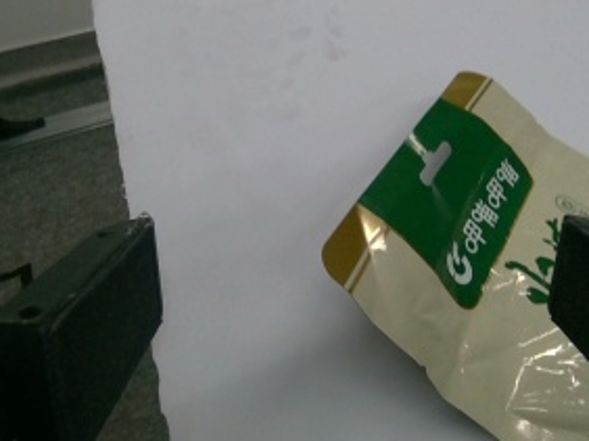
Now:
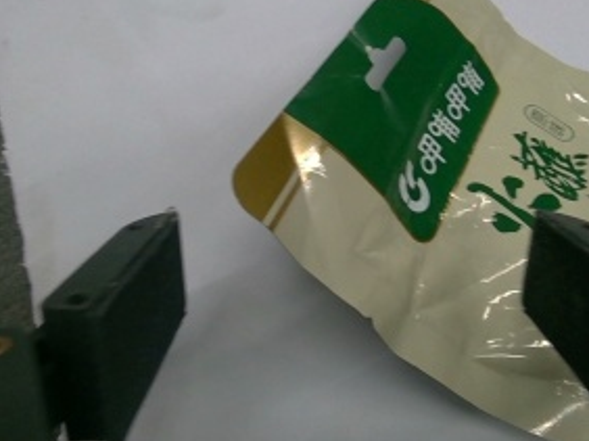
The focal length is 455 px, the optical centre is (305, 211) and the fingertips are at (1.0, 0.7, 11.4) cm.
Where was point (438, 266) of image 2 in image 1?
[480, 329]
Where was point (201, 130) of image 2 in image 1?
[284, 209]
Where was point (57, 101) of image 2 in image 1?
[168, 183]
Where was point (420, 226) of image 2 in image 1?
[465, 296]
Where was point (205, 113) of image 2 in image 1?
[288, 195]
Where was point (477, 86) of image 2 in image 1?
[513, 179]
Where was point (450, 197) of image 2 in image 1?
[490, 272]
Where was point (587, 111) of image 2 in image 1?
out of view
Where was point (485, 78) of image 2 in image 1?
[520, 172]
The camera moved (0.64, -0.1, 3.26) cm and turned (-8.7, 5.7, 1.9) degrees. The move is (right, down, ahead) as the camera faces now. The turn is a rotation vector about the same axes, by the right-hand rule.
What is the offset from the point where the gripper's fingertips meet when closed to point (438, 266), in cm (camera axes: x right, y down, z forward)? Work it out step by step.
Match in image 1: (480, 329)
Lens distortion: small, but there's too little parallax to triangulate reliably
Estimated depth ~ 12.5 cm
Right of the camera = (x - centre x) * depth / focal length = (438 - 305) * 12.5 / 455 = 3.7 cm
Down from the camera = (y - centre y) * depth / focal length = (266 - 211) * 12.5 / 455 = 1.5 cm
From the fingertips = (right, down, depth) - fingertips = (3.7, 1.5, 12.5) - (1.0, 0.7, 11.4) = (2.7, 0.8, 1.1) cm
Between the fingers? maybe
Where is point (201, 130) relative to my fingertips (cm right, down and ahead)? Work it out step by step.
Match in image 1: (284, 209)
Lens distortion: small
With the camera's turn undone = (284, 209) rotated by (8.7, -5.7, -1.9) degrees = (236, 140)
Parallax in x = 236 - 201 = 35 px
Pixels from centre = 236 - 305 = -69 px
Depth = (focal length * move right - pixels from centre * move ahead) / parallax = (455 * 0.64 - (-69) * 3.26) / 35 = (291.2 - (-224.94)) / 35 = 516.14 / 35 = 14.7 cm
Right of the camera = (x - centre x) * depth / focal length = (201 - 305) * 14.7 / 455 = -3.4 cm
Down from the camera = (y - centre y) * depth / focal length = (130 - 211) * 14.7 / 455 = -2.6 cm
From the fingertips = (right, down, depth) - fingertips = (-3.4, -2.6, 14.7) - (1.0, 0.7, 11.4) = (-4.4, -3.3, 3.3) cm
Between the fingers? no
